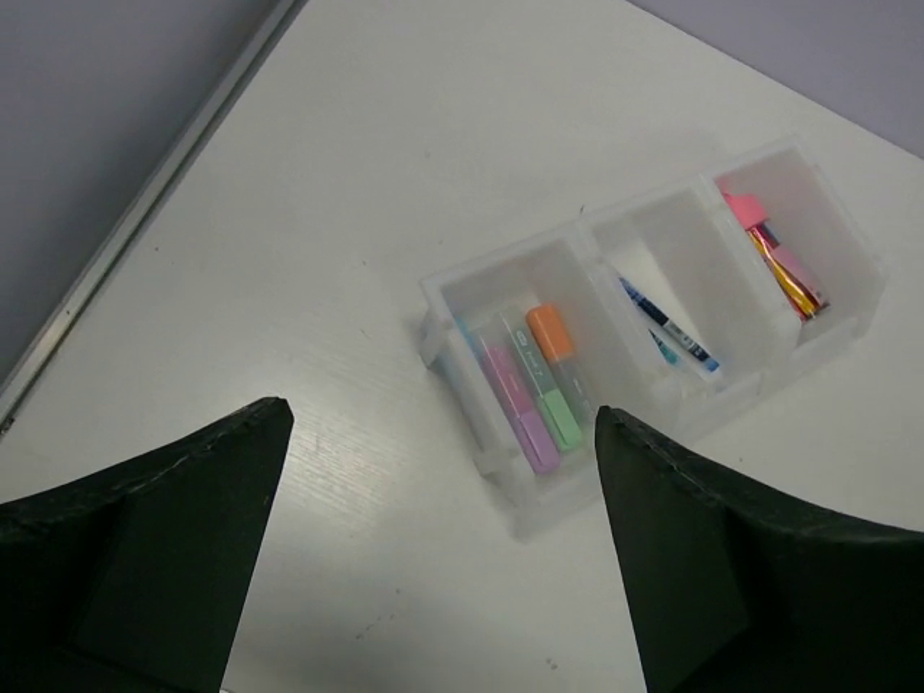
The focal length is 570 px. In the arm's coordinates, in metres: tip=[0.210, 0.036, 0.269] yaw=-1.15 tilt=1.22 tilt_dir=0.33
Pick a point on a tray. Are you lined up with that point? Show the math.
Tray: at (491, 260)
Spot straight below the gripper: (364, 492)
Gap right in the image ~ 0.069 m
Gap up in the image ~ 0.146 m
Image right, in the arm's axes = (cos(yaw), sin(yaw)) = (cos(-1.15), sin(-1.15)) = (0.408, -0.913)
Image up, in the arm's axes = (-sin(yaw), cos(yaw)) = (0.913, 0.408)
Move = gap right * image right + gap up * image up = 0.069 * (0.408, -0.913) + 0.146 * (0.913, 0.408) = (0.161, -0.003) m
Goal = tip + move = (0.210, 0.036) + (0.161, -0.003) = (0.371, 0.033) m
Distance to move = sqrt(0.161**2 + (-0.003)**2) = 0.161 m
Lined up (within 0.02 m)? 0.161 >= 0.02, so no
